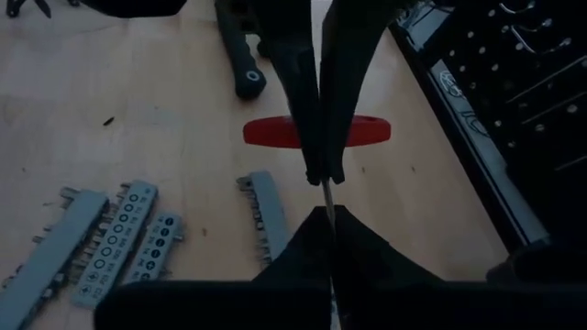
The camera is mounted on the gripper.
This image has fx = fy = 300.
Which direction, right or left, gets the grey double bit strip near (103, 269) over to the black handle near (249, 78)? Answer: right
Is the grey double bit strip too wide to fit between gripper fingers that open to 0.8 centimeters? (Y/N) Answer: Y
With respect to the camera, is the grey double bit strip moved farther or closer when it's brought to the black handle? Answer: farther
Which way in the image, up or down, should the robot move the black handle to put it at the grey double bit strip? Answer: down
